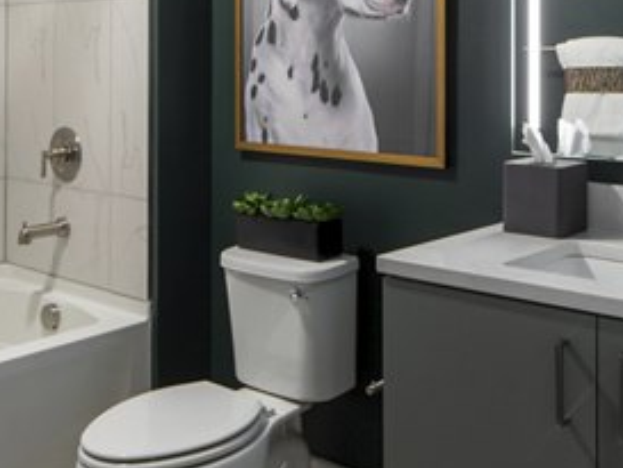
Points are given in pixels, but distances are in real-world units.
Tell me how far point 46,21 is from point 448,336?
208cm

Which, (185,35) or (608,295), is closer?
(608,295)

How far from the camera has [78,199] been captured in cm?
317

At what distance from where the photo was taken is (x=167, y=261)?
116 inches

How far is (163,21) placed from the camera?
9.37 feet

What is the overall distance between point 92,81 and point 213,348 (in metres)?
0.98

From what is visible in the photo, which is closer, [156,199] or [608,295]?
[608,295]

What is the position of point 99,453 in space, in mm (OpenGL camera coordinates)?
(-484, -497, -2156)

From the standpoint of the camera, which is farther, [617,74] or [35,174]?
[35,174]

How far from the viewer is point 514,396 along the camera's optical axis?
1.74 metres

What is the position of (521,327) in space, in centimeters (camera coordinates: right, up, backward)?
(39, -17, -171)

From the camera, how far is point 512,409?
1.75 metres

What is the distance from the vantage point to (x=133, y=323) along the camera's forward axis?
2.92 metres

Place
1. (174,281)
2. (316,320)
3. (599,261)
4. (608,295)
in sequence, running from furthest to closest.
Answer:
(174,281) → (316,320) → (599,261) → (608,295)

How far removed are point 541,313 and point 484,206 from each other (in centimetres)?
76

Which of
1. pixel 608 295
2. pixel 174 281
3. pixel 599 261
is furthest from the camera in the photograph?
pixel 174 281

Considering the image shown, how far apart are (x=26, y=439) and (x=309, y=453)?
32.2 inches

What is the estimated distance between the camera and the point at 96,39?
9.97 feet

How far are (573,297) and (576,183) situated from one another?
57 cm

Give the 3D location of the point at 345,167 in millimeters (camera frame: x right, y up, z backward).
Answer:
(101, 196, -2702)

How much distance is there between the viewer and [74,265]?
10.6ft

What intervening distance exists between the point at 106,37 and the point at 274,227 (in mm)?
932

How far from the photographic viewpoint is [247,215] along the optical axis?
268cm
